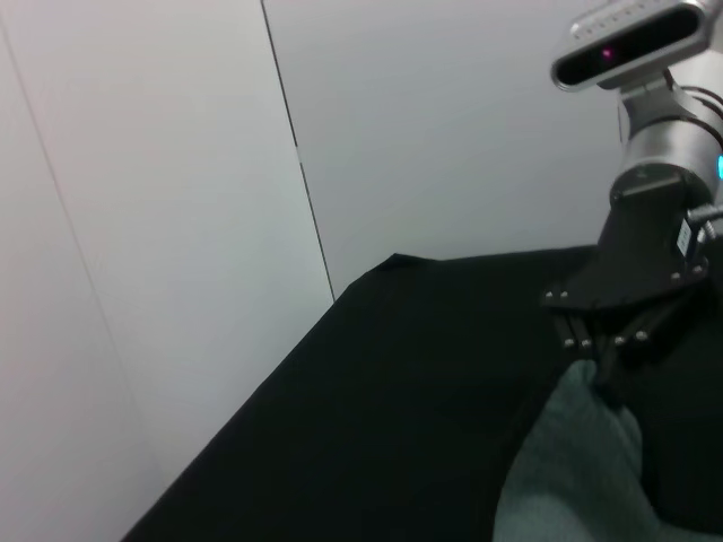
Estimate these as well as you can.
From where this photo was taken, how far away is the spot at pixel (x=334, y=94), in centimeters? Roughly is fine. 88 centimeters.
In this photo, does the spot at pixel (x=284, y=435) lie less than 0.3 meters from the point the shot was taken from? No.
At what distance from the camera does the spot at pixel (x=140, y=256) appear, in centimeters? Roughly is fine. 61 centimeters.
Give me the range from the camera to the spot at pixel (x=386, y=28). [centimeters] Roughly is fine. 84 centimeters.
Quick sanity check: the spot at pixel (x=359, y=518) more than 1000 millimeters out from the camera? No.
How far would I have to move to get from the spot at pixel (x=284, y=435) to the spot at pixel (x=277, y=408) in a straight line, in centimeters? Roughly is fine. 5 centimeters.
